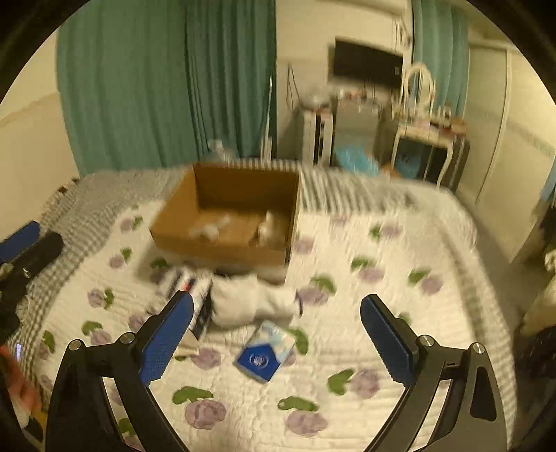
Quick one: pixel (177, 327) or the small blue packet @ (263, 352), which is farther out from the camera?
small blue packet @ (263, 352)
the camera and pixel (291, 104) more than 100 centimeters apart?
Yep.
What's the camera depth reading for the soft white cloth @ (253, 300) (cm)?
27.6
Quick one: depth of pixel (123, 273) (cm)?
35.1
How much greater is the camera distance to pixel (270, 109) than to pixel (285, 217) (cm)?
150.9
Is pixel (153, 112) at less than 230 centimeters from the camera?
Yep.
